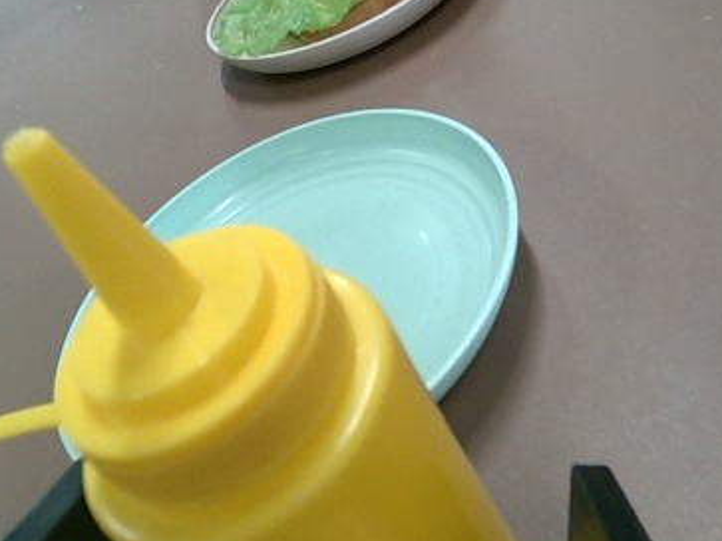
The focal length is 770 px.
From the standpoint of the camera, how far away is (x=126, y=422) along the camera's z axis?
91mm

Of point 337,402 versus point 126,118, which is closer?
point 337,402

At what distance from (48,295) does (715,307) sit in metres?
0.328

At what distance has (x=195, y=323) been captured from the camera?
93 mm

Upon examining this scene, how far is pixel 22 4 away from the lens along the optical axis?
2.943 feet

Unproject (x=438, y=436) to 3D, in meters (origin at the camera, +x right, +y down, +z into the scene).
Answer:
(0.011, 0.024, 0.114)

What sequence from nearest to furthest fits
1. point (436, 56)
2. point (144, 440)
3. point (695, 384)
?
point (144, 440) → point (695, 384) → point (436, 56)

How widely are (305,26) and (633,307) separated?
27.4cm

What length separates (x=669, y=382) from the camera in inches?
9.18

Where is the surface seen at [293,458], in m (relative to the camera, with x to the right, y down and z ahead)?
(-0.008, 0.022, 0.092)

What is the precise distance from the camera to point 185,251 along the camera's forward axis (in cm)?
10.4

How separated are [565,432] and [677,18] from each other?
228 millimetres

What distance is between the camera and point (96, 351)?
0.323 feet

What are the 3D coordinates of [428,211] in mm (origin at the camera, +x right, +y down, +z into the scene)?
(29, -25, 321)

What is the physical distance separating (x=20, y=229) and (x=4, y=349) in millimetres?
113

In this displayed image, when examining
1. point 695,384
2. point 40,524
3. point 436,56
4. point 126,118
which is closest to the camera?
point 40,524

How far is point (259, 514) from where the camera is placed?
9.2 cm

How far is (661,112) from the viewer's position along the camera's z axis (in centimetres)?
31.7

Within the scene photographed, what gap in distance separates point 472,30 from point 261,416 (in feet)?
1.254

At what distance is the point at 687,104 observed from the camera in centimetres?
31.3

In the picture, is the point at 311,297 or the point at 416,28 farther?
the point at 416,28

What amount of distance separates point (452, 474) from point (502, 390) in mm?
145

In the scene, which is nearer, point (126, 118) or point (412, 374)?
point (412, 374)
